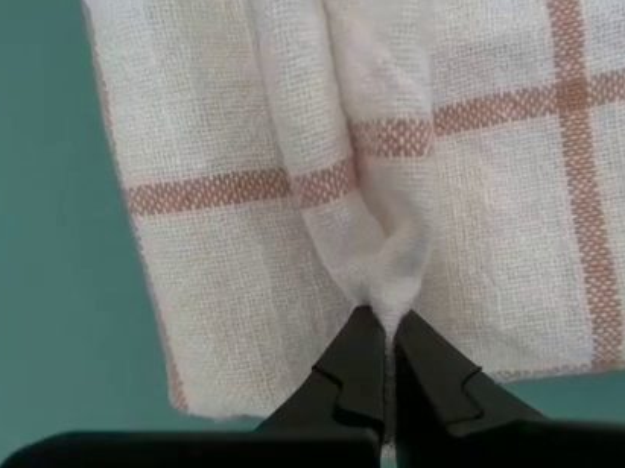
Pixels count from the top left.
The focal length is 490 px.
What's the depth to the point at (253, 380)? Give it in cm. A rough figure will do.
13 cm.

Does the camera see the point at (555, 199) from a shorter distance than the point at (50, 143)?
Yes.

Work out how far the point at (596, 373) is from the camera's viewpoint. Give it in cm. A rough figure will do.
12 cm.

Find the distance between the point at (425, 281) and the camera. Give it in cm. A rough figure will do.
12 cm.

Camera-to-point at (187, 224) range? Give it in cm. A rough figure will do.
13 cm.

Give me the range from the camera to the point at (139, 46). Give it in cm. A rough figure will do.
13 cm.

